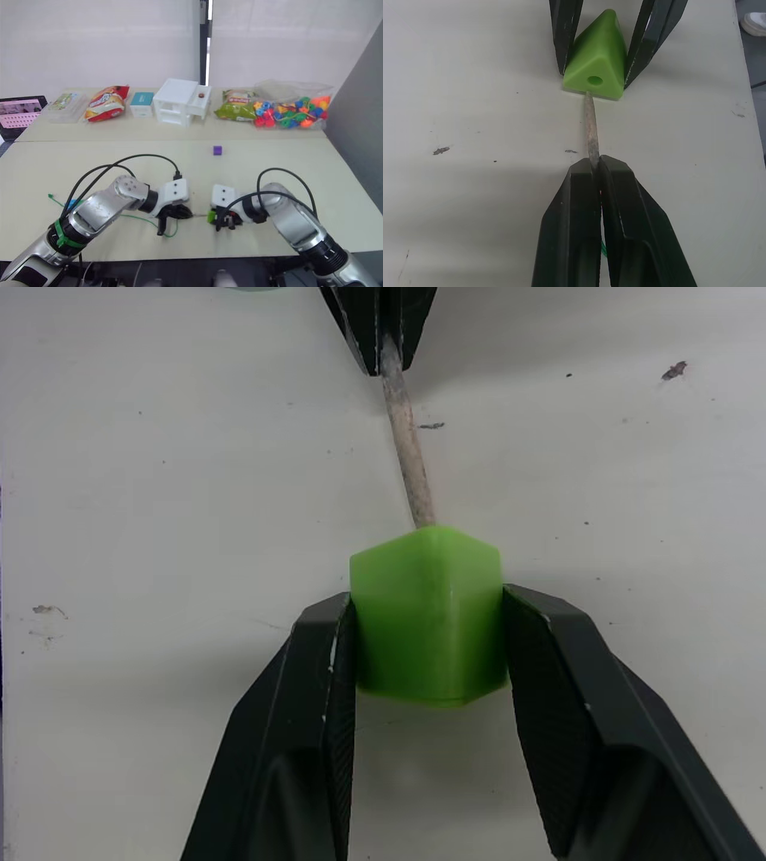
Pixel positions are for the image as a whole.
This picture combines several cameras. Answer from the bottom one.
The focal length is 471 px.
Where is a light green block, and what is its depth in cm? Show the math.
Position in the image: (425, 609)
Edge pixels: (423, 528), (434, 706)
Size in the image = √((434 − 423)² + (706 − 528)²) = 178 px
Real size ≈ 3.0 cm
Distance from the camera = focal length × real size ÷ size in the image = 471 × 3.0 ÷ 178 = 7.9 cm
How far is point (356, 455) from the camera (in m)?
0.11
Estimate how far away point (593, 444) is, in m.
0.11
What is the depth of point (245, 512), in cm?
10.6
